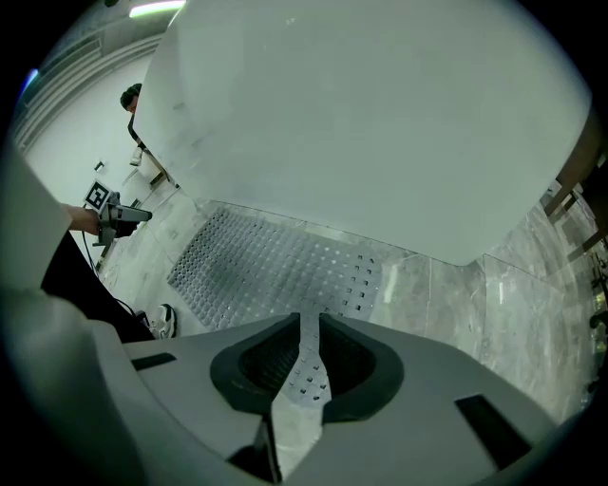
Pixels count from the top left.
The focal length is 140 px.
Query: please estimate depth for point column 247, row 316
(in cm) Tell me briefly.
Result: It's 31.1 centimeters away.
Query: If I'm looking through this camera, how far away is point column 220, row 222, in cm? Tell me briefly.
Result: 52.4 centimeters or so.
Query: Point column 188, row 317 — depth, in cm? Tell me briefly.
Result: Around 33.6 centimeters.
